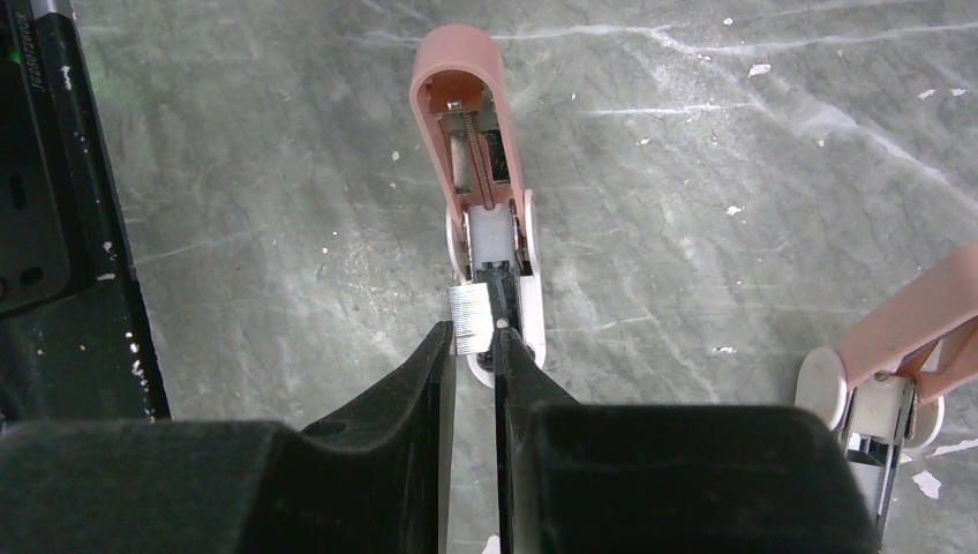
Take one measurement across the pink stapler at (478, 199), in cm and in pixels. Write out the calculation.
Real size: about 2.4 cm
Edge pixels: (447, 206), (525, 189)
Size in the image = sqrt((525 - 447)^2 + (206 - 189)^2) = 80 px
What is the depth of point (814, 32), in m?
0.167
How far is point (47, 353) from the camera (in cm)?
20.4
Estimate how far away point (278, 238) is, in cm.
19.3
